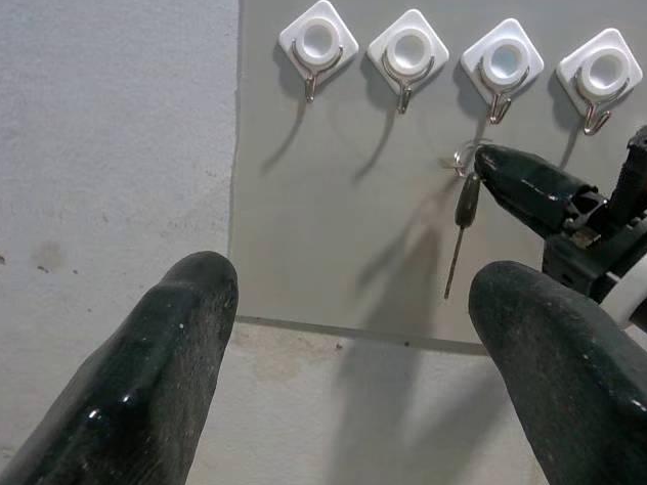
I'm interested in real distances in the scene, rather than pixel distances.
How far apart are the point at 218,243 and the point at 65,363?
0.18 meters

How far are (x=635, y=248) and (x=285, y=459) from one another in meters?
0.31

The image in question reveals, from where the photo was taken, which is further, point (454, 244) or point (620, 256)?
point (454, 244)

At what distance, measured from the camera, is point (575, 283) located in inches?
7.68

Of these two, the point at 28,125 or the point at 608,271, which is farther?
the point at 28,125

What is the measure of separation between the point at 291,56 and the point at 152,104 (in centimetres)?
10.6

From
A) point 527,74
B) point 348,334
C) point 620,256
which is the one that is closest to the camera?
point 620,256

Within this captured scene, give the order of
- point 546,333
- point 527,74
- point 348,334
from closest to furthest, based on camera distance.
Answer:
point 546,333 → point 527,74 → point 348,334

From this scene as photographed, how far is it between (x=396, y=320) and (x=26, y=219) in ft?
0.98

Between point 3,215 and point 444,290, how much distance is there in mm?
345

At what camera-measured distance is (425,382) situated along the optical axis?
33.2 cm

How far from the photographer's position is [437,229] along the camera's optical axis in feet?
0.98

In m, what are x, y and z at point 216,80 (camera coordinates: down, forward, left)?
(-0.112, 0.289, 0.074)

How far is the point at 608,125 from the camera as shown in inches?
10.54

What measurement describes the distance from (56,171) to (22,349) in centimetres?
16.0

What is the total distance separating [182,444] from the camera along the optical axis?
0.07 metres

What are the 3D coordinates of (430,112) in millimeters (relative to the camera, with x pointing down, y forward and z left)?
(-87, 278, -72)

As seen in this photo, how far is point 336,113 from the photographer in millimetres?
285

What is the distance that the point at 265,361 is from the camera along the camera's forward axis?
13.37 inches

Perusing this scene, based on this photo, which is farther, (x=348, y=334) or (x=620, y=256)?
(x=348, y=334)

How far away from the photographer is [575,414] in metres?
0.07

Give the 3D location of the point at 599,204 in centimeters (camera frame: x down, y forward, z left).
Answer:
(-1.8, 19.8, -13.2)

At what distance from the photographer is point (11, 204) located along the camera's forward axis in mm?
325
